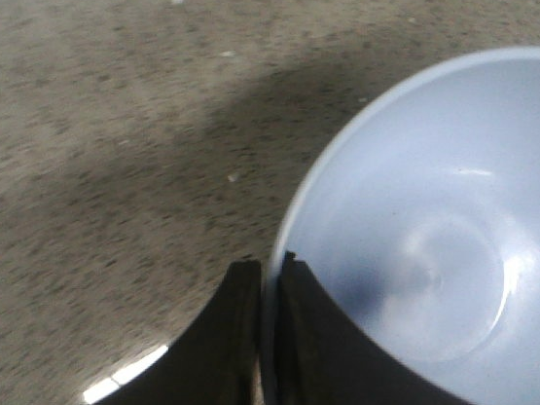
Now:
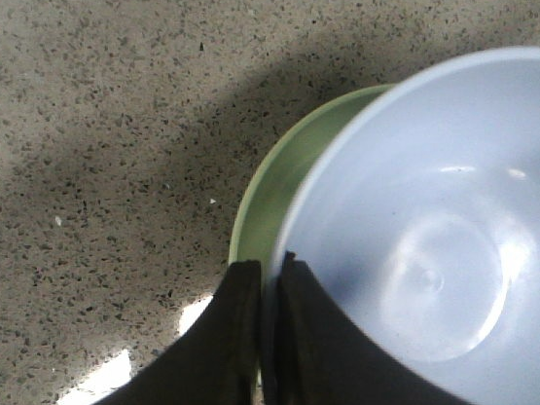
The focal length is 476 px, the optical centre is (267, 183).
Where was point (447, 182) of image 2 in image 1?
moved
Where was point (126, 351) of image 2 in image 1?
hidden
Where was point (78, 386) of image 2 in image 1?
hidden
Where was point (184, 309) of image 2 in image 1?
hidden
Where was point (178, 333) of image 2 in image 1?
hidden
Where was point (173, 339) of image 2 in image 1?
hidden
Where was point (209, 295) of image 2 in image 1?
hidden
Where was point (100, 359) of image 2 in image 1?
hidden
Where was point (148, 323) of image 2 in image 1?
hidden
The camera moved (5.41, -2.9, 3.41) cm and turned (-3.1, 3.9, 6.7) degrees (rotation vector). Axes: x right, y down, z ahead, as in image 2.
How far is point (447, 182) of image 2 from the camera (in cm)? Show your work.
Same point in image 1: it moved, so can't triangulate
Depth: about 16.0 cm
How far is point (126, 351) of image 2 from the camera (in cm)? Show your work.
Same point in image 1: hidden, so can't triangulate
Depth: about 20.3 cm
